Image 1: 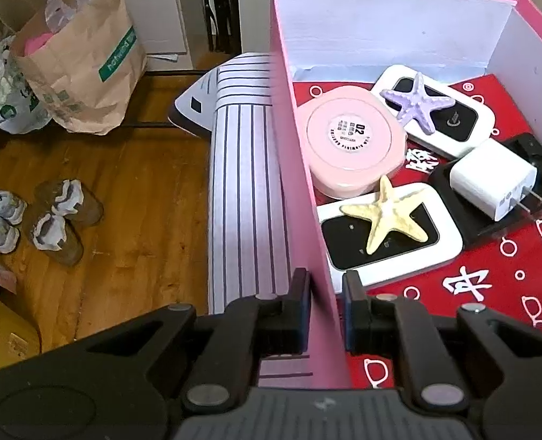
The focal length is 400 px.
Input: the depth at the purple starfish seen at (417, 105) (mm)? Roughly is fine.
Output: 270
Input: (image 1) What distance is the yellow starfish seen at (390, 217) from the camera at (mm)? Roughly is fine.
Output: 228
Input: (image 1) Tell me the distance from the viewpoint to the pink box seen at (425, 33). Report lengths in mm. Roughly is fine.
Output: 279
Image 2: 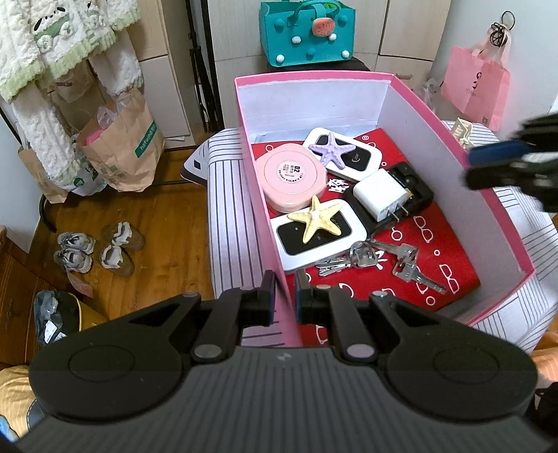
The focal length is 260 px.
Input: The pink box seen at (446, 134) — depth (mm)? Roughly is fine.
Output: 226
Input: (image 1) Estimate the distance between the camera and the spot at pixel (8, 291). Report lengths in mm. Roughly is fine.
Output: 927
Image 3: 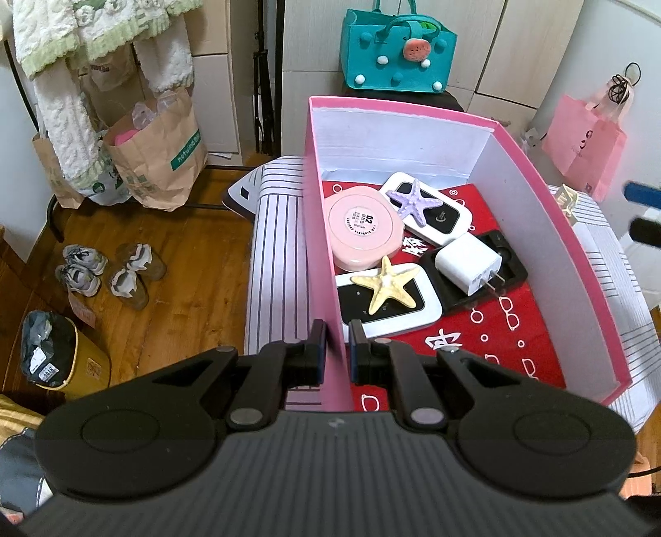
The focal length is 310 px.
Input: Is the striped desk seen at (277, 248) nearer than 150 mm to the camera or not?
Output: no
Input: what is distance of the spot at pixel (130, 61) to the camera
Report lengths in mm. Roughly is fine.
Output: 748
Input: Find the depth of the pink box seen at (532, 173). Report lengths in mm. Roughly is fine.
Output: 241
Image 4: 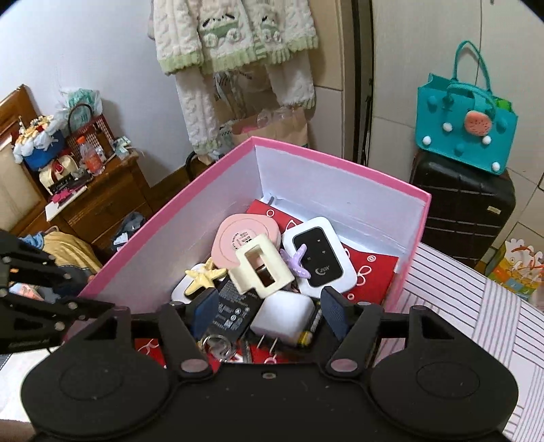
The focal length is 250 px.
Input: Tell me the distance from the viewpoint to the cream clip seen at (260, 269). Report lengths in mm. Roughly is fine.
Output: 233
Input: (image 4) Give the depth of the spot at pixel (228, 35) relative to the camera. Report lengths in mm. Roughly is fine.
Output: 595
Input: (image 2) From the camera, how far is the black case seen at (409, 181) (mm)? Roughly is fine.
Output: 266
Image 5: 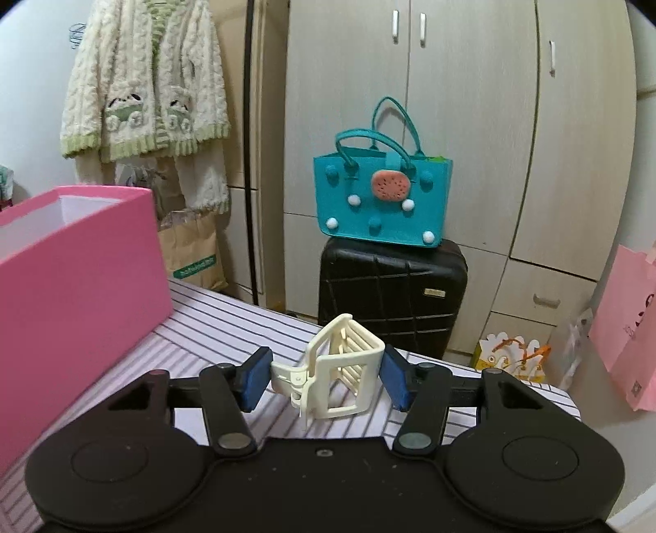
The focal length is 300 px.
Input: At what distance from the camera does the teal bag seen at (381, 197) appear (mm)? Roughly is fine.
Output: 633
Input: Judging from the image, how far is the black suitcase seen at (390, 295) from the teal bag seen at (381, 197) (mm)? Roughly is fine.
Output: 227
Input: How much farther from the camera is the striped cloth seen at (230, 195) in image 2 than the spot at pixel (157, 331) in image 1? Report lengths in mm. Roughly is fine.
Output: 208
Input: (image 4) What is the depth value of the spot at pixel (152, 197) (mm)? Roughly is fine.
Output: 1057
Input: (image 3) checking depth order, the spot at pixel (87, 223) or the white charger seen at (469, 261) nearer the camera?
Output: white charger seen at (469, 261)
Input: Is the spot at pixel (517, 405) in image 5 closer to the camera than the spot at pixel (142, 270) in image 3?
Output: yes
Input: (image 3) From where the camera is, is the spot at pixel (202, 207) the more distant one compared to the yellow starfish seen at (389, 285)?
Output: yes
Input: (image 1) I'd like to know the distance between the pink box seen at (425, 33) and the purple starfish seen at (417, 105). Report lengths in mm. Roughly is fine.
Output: 69
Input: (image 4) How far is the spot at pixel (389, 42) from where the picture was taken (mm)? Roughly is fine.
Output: 564
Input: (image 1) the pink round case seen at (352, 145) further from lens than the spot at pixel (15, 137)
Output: no
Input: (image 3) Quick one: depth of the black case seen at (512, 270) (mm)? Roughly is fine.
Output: 242
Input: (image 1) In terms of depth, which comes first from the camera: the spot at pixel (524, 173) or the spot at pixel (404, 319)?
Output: spot at pixel (404, 319)
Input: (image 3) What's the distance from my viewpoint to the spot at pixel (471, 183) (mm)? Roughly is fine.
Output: 337
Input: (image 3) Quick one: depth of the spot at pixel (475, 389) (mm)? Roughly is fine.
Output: 65
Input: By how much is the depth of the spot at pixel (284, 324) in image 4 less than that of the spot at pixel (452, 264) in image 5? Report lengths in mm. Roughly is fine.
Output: 458
